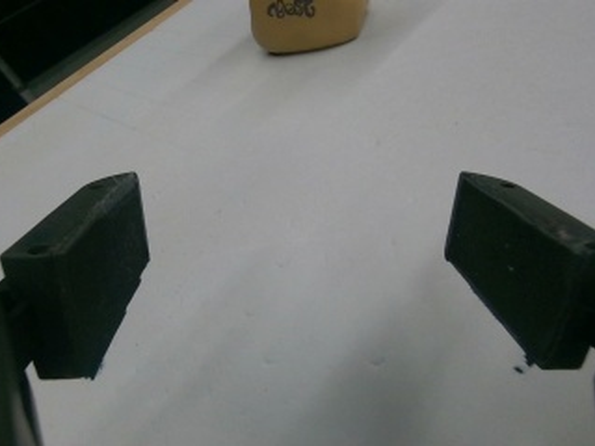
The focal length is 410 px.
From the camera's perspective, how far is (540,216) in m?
0.083

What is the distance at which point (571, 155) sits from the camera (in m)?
0.161

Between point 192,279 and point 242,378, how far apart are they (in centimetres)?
5.3

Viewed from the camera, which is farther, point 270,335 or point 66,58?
point 66,58

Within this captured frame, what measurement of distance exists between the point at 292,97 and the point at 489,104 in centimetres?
11.0

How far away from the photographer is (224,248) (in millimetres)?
180

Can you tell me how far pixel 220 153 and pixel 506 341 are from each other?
169 millimetres

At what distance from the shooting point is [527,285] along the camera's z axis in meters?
0.082

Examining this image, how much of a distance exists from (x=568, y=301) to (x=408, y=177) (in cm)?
11.0

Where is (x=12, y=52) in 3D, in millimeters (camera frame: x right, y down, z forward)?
(-996, -594, 1348)

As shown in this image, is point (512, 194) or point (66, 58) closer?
point (512, 194)

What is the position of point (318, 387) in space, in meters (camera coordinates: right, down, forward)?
(0.007, 0.053, 0.129)

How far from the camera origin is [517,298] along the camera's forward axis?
8.5 cm

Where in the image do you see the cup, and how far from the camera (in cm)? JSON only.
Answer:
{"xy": [309, 23], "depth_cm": 25.8}

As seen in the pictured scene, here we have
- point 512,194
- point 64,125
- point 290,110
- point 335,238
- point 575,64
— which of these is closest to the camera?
point 512,194

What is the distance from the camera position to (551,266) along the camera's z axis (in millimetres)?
76

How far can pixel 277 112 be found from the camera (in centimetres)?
24.1

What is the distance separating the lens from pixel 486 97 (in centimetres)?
19.7
